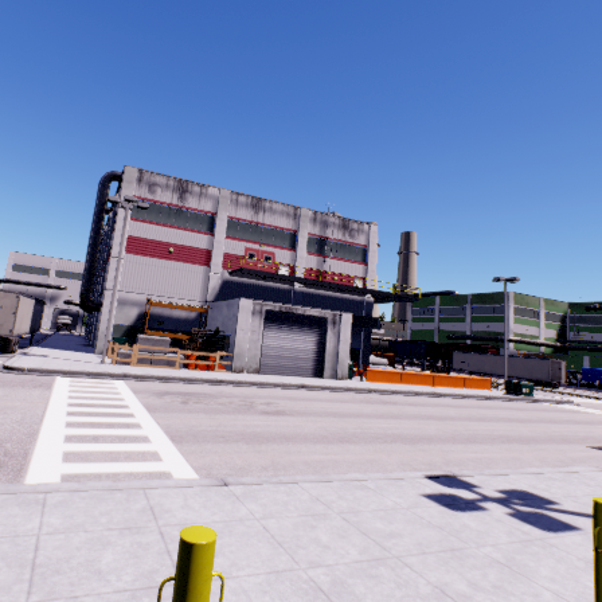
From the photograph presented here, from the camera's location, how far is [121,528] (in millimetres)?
5100

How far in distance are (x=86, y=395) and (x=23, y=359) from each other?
1004 centimetres

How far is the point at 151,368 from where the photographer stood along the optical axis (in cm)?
2474

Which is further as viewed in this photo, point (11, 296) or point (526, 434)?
point (11, 296)

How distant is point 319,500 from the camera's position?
693 cm

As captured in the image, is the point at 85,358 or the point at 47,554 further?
the point at 85,358

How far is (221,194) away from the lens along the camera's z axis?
3634 centimetres

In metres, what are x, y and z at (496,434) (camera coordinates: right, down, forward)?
(7.16, 4.89, 17.16)

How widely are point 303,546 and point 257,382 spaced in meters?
19.0

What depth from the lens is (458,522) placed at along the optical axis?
6.83m

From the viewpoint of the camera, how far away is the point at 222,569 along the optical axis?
457 centimetres

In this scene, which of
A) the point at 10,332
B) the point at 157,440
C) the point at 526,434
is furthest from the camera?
the point at 10,332

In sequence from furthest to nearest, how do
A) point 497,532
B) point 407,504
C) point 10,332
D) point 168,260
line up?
point 168,260, point 10,332, point 407,504, point 497,532

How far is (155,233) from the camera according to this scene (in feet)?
111

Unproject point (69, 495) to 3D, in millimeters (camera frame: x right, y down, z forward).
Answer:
(-3176, 2630, 5816)

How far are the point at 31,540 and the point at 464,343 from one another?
82.6 meters

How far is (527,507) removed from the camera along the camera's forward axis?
797 centimetres

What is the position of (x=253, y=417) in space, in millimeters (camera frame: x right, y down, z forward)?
(-1678, 3875, 14767)

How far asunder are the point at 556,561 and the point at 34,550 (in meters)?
6.13

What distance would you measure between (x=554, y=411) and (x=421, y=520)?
86.7 ft

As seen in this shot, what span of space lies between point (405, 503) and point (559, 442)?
41.0 feet

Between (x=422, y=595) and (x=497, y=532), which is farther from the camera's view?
(x=497, y=532)

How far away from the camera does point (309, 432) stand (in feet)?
44.1
